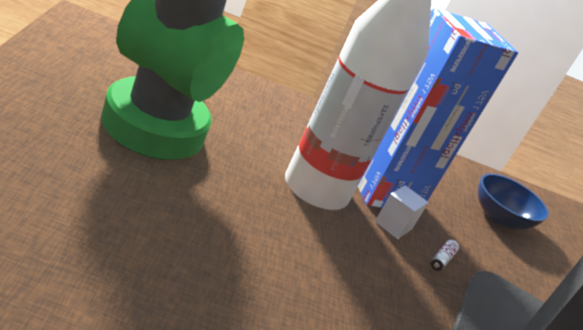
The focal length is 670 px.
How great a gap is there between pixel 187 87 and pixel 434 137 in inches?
10.41

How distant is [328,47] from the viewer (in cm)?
241.7

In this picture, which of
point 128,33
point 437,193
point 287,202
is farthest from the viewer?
point 437,193

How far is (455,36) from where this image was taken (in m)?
0.647

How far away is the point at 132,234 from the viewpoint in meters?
0.564

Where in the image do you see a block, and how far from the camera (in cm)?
(401, 211), 70.3 cm

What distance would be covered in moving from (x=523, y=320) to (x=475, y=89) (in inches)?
9.03

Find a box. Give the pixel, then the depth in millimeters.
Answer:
[438,107], 686 millimeters

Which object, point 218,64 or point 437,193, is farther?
point 437,193

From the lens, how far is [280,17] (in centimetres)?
237.8

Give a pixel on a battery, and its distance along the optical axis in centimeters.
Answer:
(444,255), 69.5 centimeters

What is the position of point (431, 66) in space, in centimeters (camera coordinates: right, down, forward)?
(13.9, -9.9, 67.5)

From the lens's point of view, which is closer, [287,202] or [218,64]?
[218,64]

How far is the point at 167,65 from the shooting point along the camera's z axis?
0.617 m

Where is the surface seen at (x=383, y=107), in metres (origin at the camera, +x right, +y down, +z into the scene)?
(0.088, -0.055, 0.646)

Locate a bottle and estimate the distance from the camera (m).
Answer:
(371, 79), 0.629 m

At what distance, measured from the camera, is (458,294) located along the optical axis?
67.5cm

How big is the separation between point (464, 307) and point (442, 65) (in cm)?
23.2

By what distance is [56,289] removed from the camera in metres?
0.485

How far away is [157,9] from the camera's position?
2.009 ft

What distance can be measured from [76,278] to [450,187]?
510 mm
